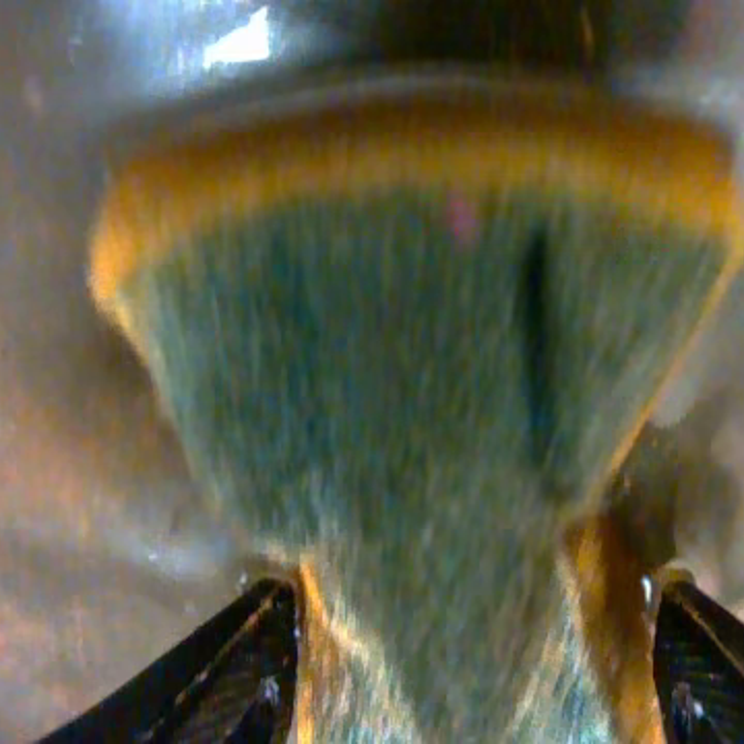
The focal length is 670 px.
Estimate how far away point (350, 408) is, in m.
0.077
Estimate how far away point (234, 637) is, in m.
0.074
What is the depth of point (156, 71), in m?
0.064
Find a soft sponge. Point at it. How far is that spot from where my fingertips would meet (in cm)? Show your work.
Where the fingertips would meet: at (472, 615), depth: about 9.5 cm
Soft sponge: at (418, 311), depth: about 7.0 cm
Ahead = object depth - fingertip depth = 7.0 - 9.5 = -2.5 cm
Right of the fingertips: about -0.6 cm
Down from the fingertips: about -4.1 cm
Total distance = sqrt(ahead^2 + right^2 + down^2) = sqrt((-2.5)^2 + (-0.6)^2 + (-4.1)^2) = 4.8 cm
